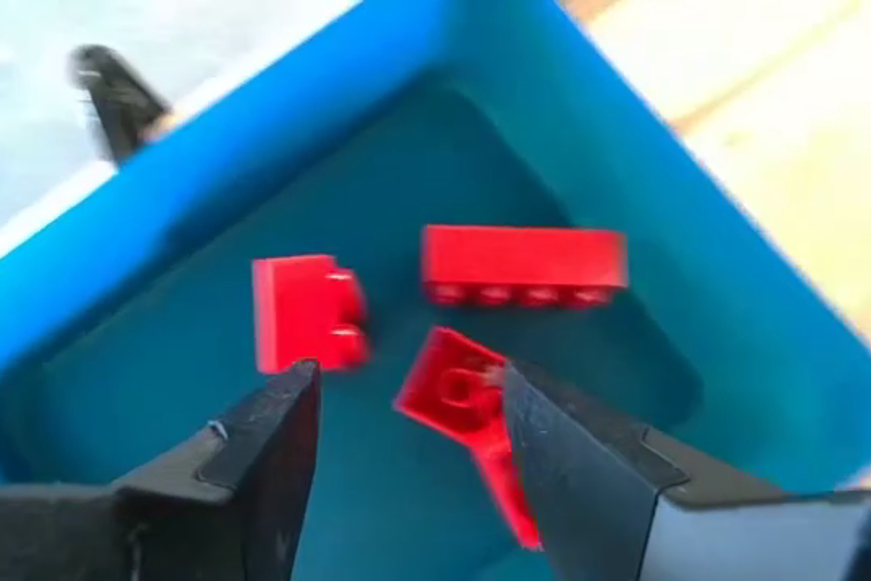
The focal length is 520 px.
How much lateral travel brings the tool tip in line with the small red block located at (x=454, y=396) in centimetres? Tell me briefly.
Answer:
Should be 1.8 cm right.
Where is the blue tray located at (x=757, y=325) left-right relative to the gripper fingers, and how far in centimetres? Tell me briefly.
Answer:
My estimate is 10.8 cm right.
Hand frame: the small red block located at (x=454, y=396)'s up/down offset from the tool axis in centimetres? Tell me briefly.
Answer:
3.9 cm down.
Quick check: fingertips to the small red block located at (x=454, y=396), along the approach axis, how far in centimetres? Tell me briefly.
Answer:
The small red block located at (x=454, y=396) is 6.2 cm ahead.
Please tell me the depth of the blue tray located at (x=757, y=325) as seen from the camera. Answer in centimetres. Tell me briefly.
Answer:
It's roughly 15.9 cm from the lens.
